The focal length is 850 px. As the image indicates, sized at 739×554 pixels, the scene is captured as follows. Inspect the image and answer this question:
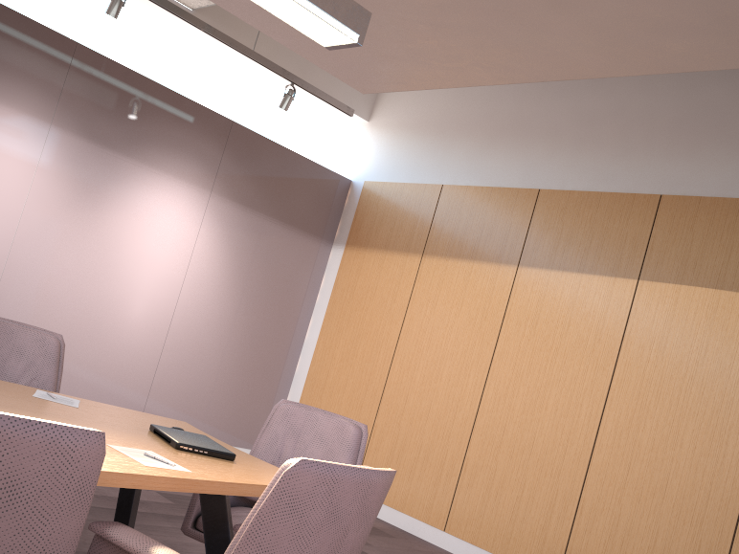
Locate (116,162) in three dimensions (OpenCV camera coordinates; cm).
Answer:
(-211, -95, 705)

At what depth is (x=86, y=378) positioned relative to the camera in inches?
279

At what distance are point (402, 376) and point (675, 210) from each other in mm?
2723

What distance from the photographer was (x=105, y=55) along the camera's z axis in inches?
285

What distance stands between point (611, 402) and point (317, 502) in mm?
4494

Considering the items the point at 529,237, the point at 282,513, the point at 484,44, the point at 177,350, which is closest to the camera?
the point at 282,513

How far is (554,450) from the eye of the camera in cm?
631

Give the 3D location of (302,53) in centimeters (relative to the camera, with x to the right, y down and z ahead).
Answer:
(-44, -149, 568)

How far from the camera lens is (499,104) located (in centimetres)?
769

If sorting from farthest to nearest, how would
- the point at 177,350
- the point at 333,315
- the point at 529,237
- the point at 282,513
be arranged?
the point at 333,315
the point at 177,350
the point at 529,237
the point at 282,513

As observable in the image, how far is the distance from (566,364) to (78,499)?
17.5 feet

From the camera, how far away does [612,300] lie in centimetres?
633

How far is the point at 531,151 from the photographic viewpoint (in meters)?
7.28

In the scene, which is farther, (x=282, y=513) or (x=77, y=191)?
(x=77, y=191)

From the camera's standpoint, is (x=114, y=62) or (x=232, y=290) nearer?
(x=114, y=62)

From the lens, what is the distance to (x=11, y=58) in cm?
639

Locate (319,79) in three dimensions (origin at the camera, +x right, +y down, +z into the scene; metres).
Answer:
(-0.50, -1.94, 8.40)

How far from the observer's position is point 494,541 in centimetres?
644

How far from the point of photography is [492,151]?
24.9ft

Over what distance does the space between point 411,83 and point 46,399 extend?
3.42 metres

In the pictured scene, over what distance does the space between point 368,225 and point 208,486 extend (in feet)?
20.0

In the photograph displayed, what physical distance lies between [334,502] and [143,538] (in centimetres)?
50

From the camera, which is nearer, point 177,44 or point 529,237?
point 529,237
